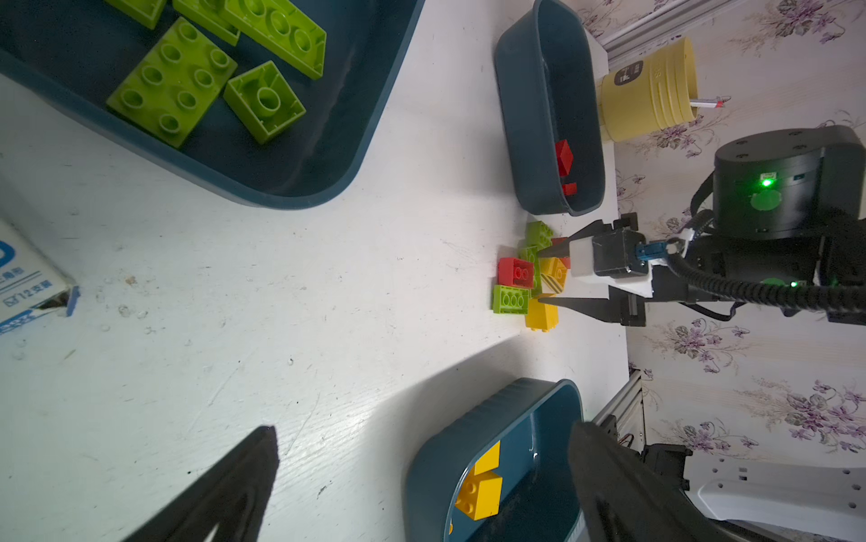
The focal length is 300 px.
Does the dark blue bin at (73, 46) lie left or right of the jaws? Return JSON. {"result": "left"}
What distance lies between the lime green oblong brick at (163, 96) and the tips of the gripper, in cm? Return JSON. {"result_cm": 20.8}
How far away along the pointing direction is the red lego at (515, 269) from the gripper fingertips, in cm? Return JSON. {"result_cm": 26.4}
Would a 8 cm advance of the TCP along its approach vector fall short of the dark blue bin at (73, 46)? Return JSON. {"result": true}
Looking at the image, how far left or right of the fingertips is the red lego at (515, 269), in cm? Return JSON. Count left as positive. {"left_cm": -11.1}
